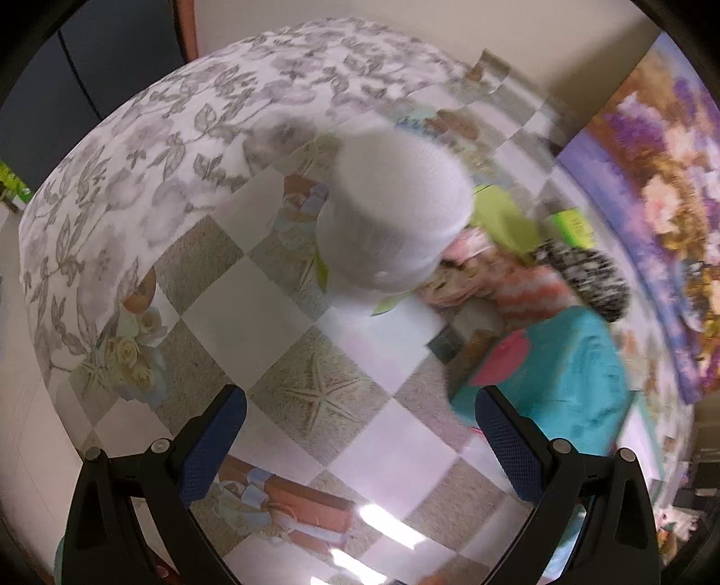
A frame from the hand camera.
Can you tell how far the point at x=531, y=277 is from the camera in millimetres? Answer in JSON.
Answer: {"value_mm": 155}
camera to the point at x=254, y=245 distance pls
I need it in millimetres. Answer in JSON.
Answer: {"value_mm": 175}
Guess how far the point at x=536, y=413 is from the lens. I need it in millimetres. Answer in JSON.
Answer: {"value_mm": 90}
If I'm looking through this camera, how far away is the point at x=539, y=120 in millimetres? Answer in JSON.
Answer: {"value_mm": 265}
